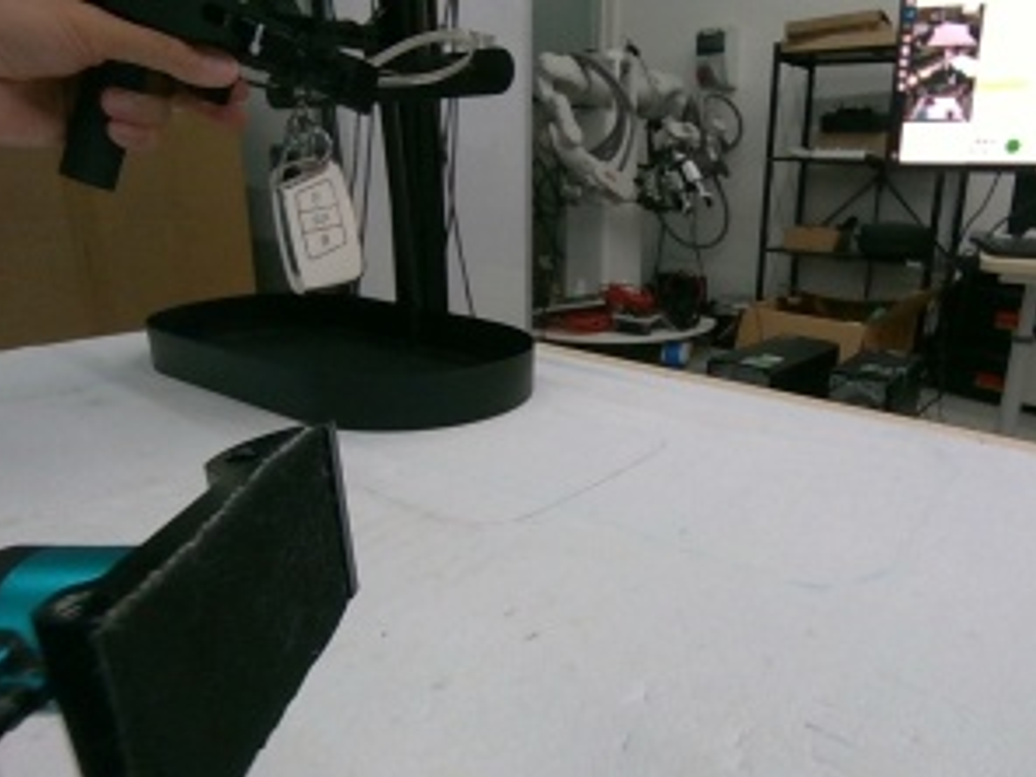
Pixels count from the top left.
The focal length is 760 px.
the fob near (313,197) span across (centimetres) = 3.5
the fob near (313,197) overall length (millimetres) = 58
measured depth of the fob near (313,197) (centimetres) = 37.9
